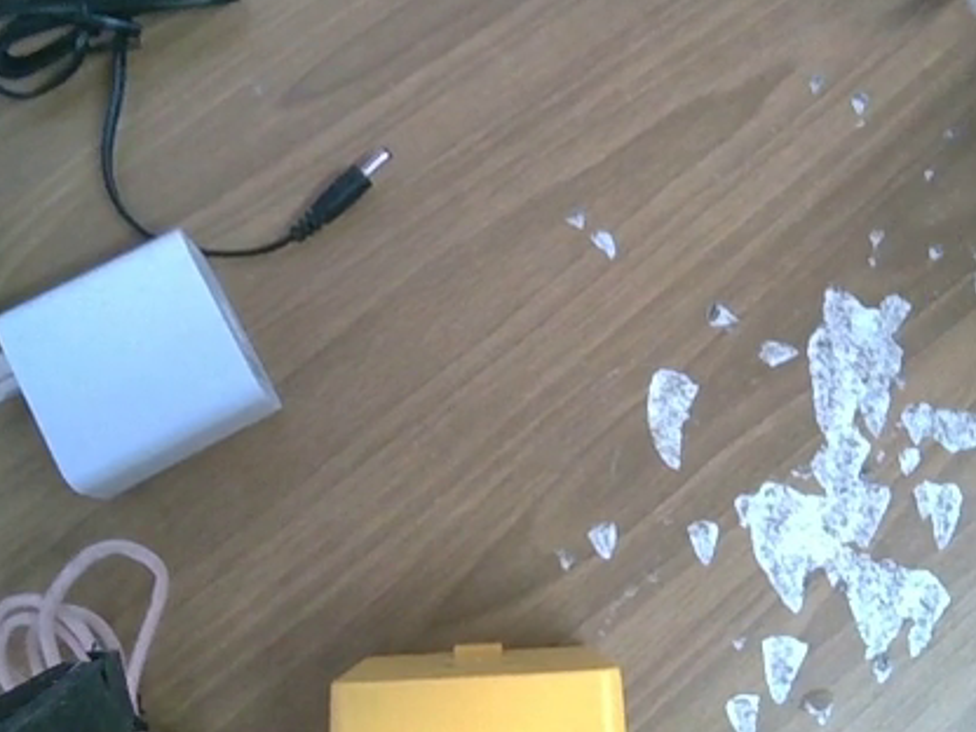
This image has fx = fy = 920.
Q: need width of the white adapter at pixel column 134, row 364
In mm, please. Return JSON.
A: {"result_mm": 52}
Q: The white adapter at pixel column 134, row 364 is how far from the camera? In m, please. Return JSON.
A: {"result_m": 0.221}
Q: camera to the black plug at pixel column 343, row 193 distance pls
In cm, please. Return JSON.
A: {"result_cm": 25.6}
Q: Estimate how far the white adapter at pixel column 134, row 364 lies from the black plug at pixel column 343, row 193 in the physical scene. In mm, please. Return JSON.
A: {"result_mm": 73}
